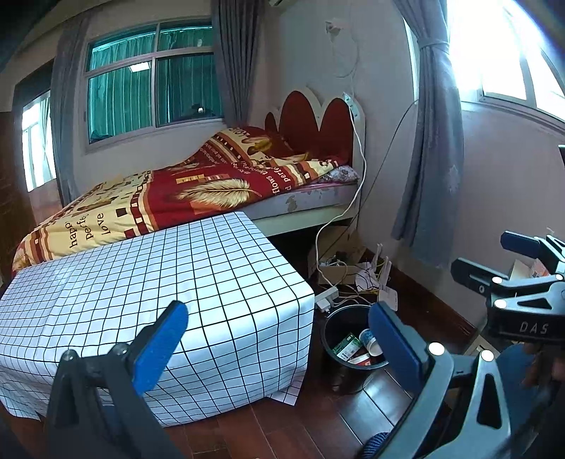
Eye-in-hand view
Operator: how far past point (196, 235) is point (276, 124), depth-wise
Tell me briefly.
Robot: 119.9 cm.
Operator: What's the spatial distance between point (454, 189) and point (445, 176)? Tell me briefly.
Robot: About 5.5 cm apart.
Operator: Give the depth of point (362, 178) relative to the camera. Tell me briefly.
Robot: It's 109.4 cm away.
Operator: How far off is point (445, 176) from whoever took this picture? Tell me briefly.
Robot: The camera is 54.9 cm from point (445, 176).
Operator: How far does the camera sit from point (454, 189)? Tell me briefly.
Robot: Around 53.2 cm.
Operator: Can you tell how far point (200, 388) is from the camera? Tell me briefly.
Robot: Somewhere near 37.7 cm.
Operator: Quick check: how far is point (196, 235) from point (362, 178)? Tell me briefly.
Robot: Somewhere around 91.6 cm.
